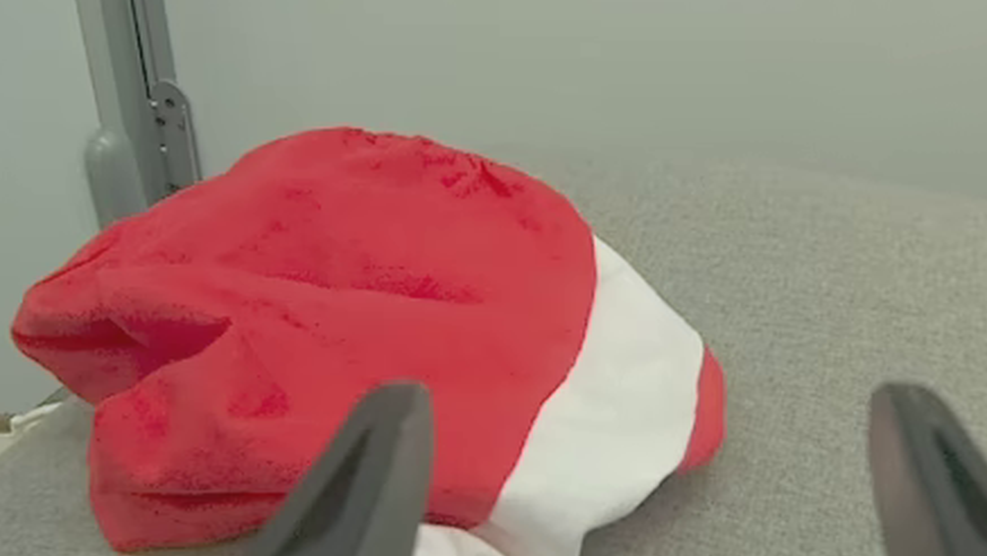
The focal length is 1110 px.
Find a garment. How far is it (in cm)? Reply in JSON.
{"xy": [376, 261], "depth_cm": 34.3}
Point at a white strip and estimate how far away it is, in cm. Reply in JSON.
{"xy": [606, 441], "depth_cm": 27.2}
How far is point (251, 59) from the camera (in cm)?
89.2
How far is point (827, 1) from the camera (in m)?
0.74
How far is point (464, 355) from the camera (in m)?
0.30
